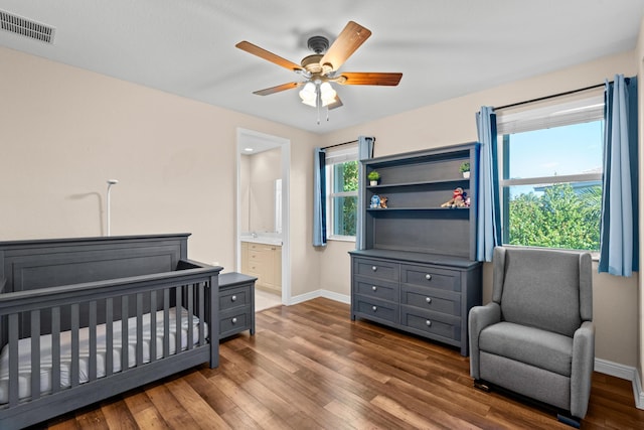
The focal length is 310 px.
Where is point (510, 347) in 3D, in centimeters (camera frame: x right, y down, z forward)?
(131, 92, 215)

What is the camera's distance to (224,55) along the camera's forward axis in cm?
247

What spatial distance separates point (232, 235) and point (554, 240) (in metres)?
3.37

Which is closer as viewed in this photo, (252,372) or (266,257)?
(252,372)

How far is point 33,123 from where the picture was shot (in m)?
2.49

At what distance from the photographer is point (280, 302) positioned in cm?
452

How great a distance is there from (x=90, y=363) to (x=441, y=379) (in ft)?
8.18

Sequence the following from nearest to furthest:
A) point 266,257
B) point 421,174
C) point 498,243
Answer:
point 498,243 < point 421,174 < point 266,257

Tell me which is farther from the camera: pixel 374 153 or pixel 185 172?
pixel 374 153

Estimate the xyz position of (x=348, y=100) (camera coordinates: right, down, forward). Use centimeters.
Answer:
(29, -126, 340)

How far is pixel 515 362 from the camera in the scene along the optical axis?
213 cm

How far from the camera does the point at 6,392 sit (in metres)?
1.76

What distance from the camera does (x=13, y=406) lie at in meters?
1.75

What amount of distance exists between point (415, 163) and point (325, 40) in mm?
1963

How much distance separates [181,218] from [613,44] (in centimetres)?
406

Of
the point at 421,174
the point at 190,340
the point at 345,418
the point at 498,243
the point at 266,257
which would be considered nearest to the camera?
the point at 345,418

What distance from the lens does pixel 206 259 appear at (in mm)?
3574

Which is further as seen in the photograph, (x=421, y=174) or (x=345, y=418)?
(x=421, y=174)

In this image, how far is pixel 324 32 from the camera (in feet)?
7.03

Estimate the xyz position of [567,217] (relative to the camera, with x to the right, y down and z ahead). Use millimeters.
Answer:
(2198, 18, 2781)

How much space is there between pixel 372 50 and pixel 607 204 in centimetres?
218

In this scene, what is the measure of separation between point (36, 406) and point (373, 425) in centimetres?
200

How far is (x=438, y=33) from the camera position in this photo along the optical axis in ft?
7.07
